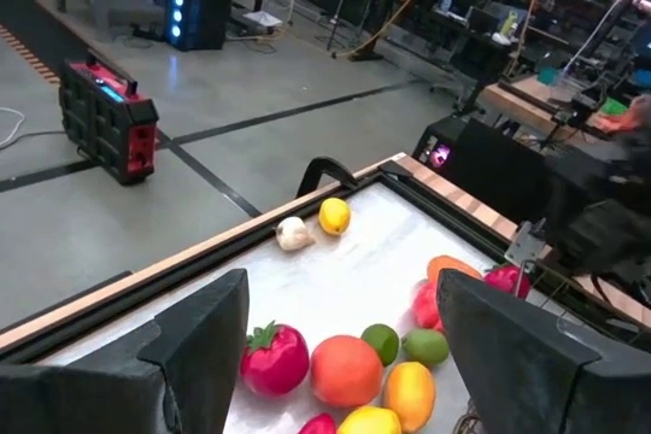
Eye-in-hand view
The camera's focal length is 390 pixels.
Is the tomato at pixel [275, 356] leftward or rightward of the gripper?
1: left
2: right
1
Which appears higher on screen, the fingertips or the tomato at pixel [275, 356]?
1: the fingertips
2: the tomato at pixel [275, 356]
1
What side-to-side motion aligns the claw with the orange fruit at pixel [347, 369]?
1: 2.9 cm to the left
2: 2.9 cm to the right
2
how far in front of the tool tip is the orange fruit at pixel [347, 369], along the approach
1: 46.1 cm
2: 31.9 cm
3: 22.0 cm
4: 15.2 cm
3
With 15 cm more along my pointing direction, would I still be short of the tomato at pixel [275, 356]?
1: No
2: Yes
2
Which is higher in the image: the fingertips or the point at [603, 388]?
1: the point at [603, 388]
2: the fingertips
2
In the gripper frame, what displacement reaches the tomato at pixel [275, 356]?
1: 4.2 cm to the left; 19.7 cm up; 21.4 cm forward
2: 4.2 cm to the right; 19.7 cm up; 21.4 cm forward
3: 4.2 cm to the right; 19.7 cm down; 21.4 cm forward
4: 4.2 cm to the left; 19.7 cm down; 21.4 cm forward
4
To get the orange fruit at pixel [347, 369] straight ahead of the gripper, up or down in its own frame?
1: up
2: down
2
